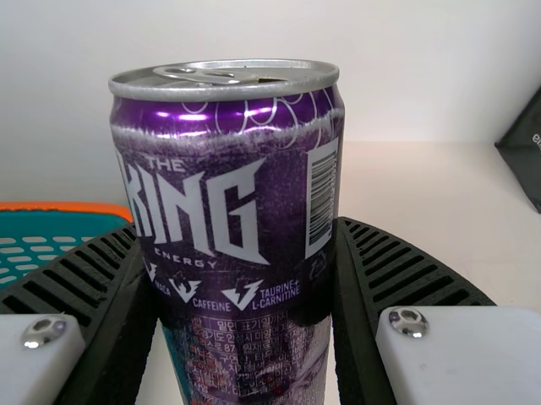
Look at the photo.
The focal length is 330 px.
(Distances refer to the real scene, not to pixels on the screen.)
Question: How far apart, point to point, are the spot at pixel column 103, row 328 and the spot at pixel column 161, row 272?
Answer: They're about 1.8 centimetres apart.

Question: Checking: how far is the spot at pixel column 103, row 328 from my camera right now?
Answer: About 7.5 centimetres.

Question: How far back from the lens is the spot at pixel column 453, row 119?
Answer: Roughly 45.3 centimetres.

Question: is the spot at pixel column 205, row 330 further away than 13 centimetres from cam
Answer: no

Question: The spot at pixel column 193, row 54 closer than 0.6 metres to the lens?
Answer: yes

